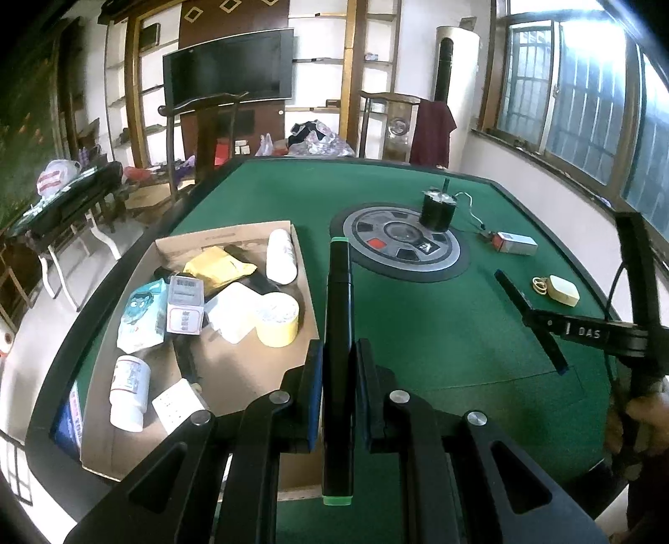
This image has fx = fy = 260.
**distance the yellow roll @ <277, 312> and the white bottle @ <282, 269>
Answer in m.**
approximately 0.063 m

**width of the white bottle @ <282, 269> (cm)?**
approximately 3.2 cm

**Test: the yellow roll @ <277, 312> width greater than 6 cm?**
no

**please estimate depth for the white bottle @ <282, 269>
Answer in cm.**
approximately 26.2 cm

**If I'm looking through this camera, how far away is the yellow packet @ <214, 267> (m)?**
approximately 0.254 m

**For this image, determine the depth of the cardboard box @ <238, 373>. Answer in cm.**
approximately 19.7 cm

